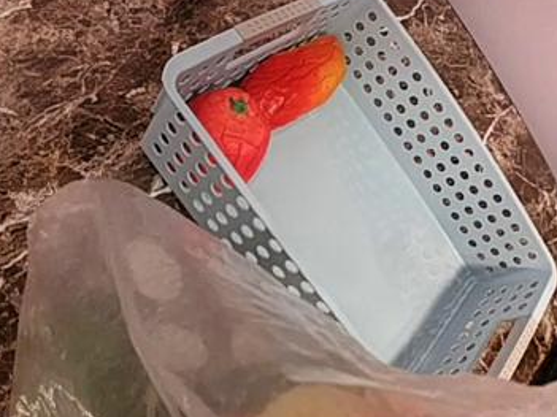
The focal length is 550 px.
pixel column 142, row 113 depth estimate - 36.6 cm
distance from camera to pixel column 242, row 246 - 32.5 cm
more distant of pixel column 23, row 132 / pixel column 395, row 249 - Pixel column 395, row 249
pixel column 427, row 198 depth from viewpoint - 46.7 cm
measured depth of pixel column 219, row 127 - 31.7 cm
